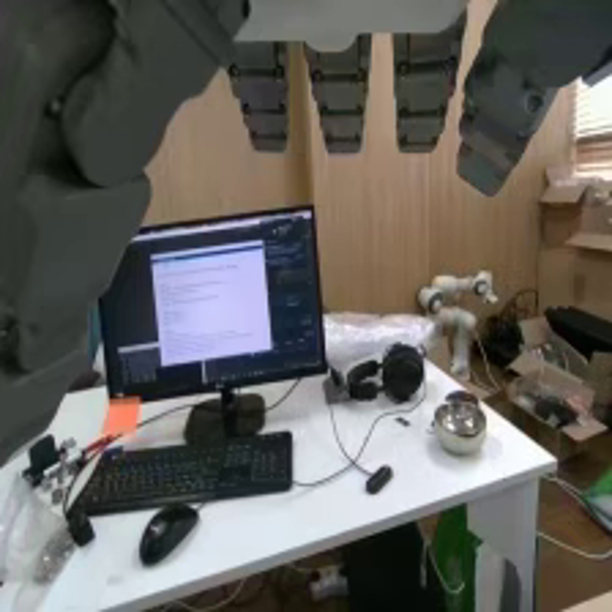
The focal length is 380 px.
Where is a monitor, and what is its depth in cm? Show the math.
Pixel: (228, 304)
Endpoints: (101, 326), (319, 309)
Apparent span = sqrt((319 - 101)^2 + (326 - 309)^2) = 219 px
Physical span: about 53.2 cm
Distance from the camera = focal length * physical span / apparent span = 380 * 53.2 / 219 = 92.3 cm
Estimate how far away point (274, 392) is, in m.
1.085
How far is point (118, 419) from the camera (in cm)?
87.7
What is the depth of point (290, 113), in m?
2.515
